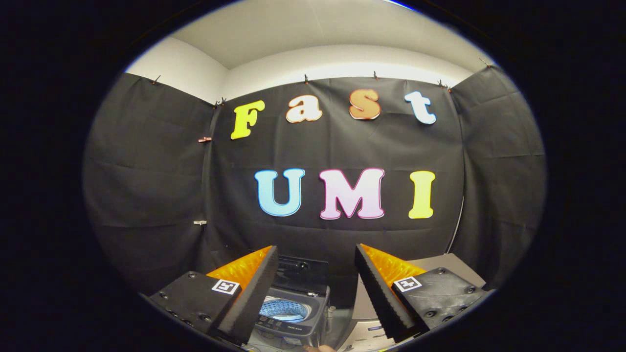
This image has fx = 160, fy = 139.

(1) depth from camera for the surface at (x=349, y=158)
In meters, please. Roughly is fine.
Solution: 0.87
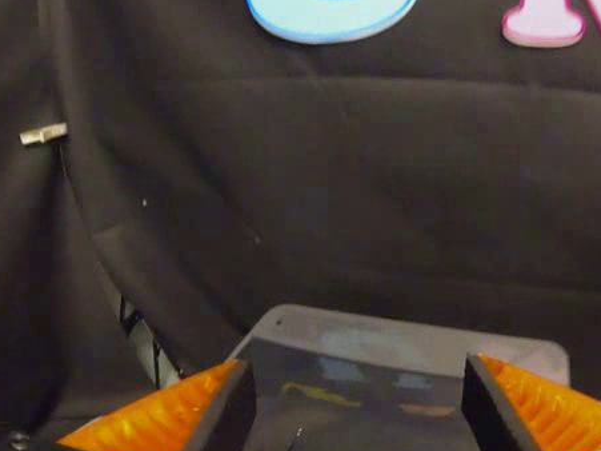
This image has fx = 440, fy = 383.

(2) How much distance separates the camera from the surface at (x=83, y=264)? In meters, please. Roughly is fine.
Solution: 0.96
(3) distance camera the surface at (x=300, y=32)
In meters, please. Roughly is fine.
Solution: 0.59
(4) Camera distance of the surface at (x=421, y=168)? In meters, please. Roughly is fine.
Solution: 0.64
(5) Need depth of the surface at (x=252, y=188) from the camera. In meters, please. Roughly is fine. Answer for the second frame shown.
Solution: 0.78
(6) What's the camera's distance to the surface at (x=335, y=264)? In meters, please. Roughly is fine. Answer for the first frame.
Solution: 0.83
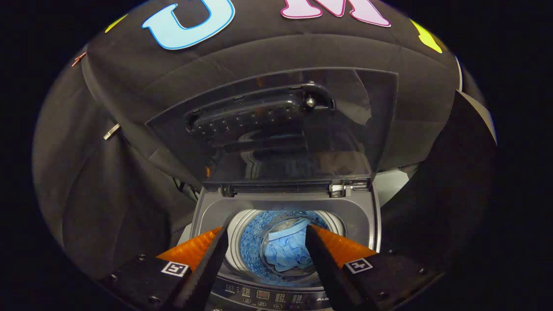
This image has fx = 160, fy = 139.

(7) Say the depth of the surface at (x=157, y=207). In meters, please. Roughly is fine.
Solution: 0.78
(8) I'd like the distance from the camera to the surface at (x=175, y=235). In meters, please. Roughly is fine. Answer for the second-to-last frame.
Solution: 0.92
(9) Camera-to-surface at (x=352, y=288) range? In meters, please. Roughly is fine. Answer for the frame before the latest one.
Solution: 0.82
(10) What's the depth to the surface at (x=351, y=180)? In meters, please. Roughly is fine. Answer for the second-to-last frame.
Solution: 0.69
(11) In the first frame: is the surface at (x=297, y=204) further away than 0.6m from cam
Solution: yes
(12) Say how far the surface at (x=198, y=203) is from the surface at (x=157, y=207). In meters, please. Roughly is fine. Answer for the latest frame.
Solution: 0.82
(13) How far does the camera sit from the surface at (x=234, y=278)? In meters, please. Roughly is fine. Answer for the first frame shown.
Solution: 0.08
